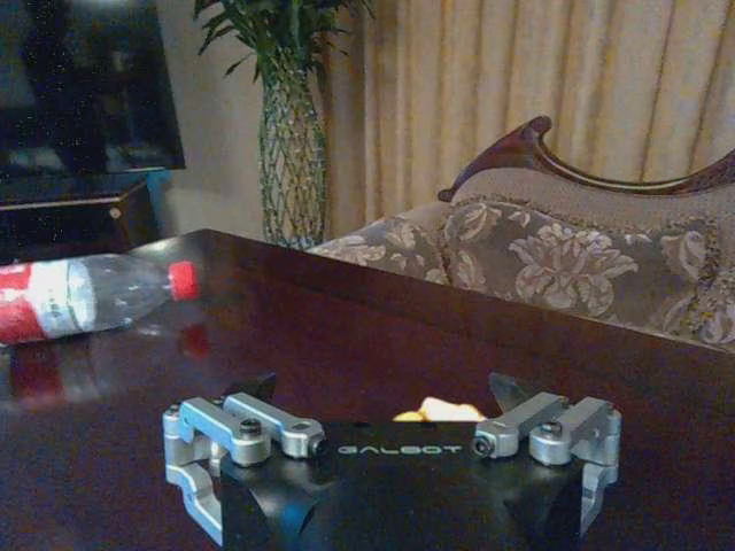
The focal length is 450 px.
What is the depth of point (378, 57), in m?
2.22
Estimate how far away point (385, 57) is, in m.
2.20
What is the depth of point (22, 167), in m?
1.97
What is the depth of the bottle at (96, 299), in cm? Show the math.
Actual span ≈ 6.0 cm
Edge pixels: (91, 256), (101, 330)
Apparent span = √((101 - 91)² + (330 - 256)²) = 75 px
Distance = focal length × actual span / apparent span = 450 × 6.0 / 75 = 36.0 cm
